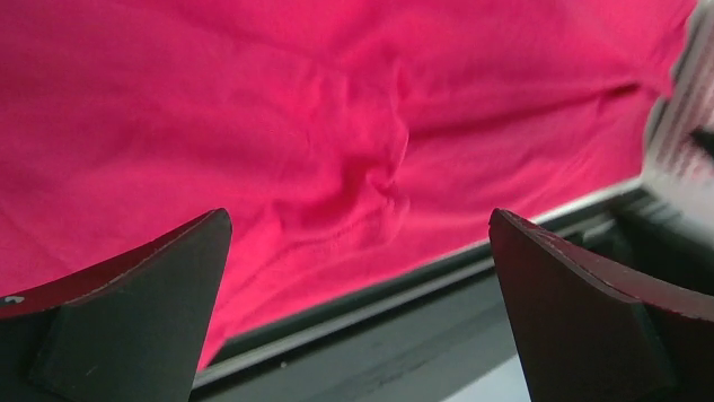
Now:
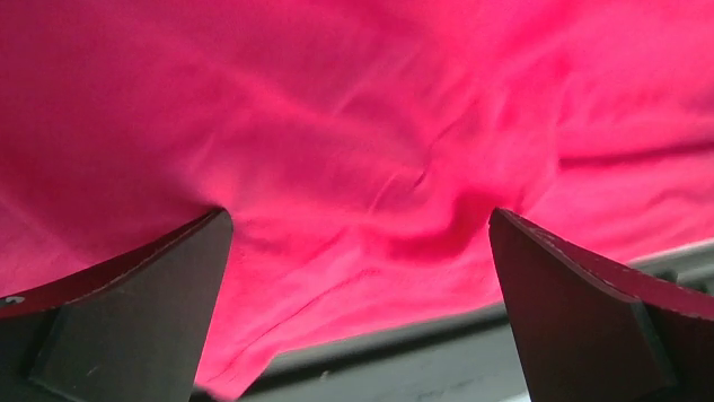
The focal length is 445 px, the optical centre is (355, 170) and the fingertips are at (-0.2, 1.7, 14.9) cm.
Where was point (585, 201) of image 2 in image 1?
[462, 165]
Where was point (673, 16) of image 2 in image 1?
[464, 12]
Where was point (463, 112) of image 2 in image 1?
[320, 95]
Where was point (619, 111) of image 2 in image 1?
[453, 86]
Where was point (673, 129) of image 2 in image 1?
[508, 97]
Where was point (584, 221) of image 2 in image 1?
[467, 184]
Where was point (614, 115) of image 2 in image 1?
[449, 90]
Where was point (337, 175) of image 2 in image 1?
[242, 159]
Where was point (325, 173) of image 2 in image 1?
[234, 159]
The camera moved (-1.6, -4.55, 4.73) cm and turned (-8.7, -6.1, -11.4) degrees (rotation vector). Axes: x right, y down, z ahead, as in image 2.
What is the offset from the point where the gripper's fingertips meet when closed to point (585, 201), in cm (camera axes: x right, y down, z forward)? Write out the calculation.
In image 1: (462, 165)
Lens distortion: small
Without the rotation = (462, 165) rotated by (8.7, 6.1, 11.4) degrees = (520, 123)
Shift in y = 123 − 201 = -78 px
Pixels from centre = 123 − 170 = -47 px
Depth = (focal length × move down − pixels from centre × move ahead) ÷ shift = (445 × (-4.55) − (-47) × 4.73) ÷ (-78) = (-2024.75 − (-222.31)) ÷ (-78) = -1802.44 ÷ (-78) = 23.1 cm
Right of the camera ≈ 12.2 cm
Down from the camera ≈ 1.6 cm
Offset = (right, down, depth) − fingertips = (12.2, 1.6, 23.1) − (-0.2, 1.7, 14.9) = (12.4, -0.1, 8.2) cm
Would the fingertips close on that exact spot? no
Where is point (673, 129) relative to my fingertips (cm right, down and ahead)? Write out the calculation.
In image 1: (508, 97)
Lens distortion: too large to triangulate
Depth by eye ≈ 22.4 cm
Right of the camera ≈ 16.5 cm
Down from the camera ≈ -2.1 cm
Offset = (right, down, depth) − fingertips = (16.5, -2.1, 22.4) − (-0.2, 1.7, 14.9) = (16.7, -3.8, 7.5) cm
Would the fingertips close on that exact spot? no
